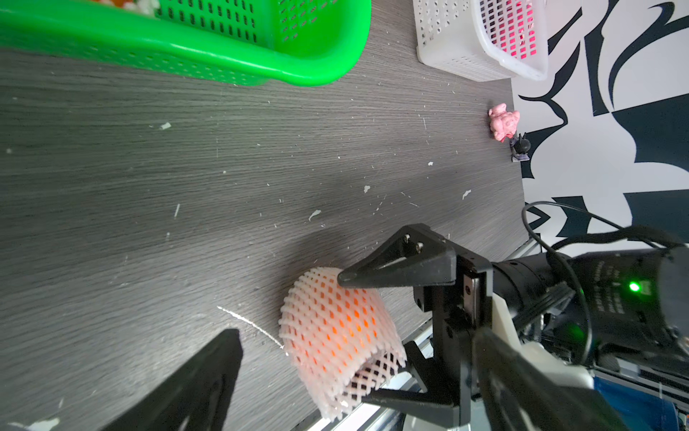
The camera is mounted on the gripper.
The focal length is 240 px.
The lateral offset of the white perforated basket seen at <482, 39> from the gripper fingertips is 14.3 centimeters to the right.
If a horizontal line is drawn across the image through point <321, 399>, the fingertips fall above it.
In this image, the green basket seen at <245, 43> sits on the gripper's left.
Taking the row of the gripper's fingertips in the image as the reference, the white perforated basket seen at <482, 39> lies above it.
